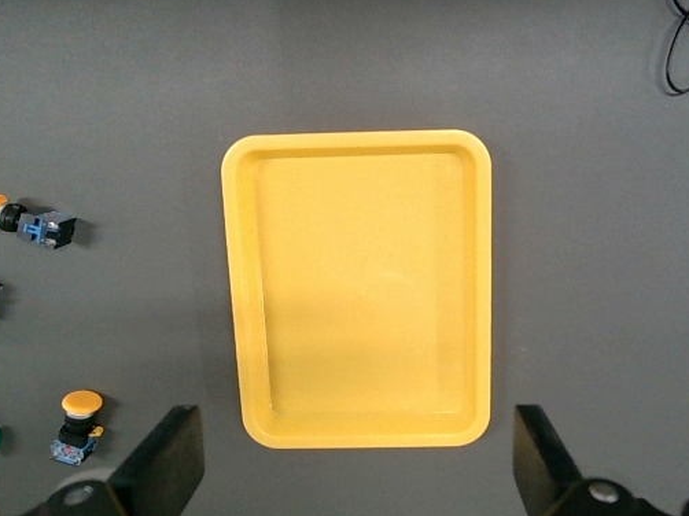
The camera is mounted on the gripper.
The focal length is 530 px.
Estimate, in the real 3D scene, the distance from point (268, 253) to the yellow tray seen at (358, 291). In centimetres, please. About 10 cm.
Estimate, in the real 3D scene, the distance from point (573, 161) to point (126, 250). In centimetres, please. About 48 cm.
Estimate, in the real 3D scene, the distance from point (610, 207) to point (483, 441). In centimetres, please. About 29 cm.
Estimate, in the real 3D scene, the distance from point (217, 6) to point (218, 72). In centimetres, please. About 6 cm.
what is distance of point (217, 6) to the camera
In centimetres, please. Estimated at 53 cm.
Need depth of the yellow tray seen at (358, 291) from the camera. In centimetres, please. Looks like 57 cm.
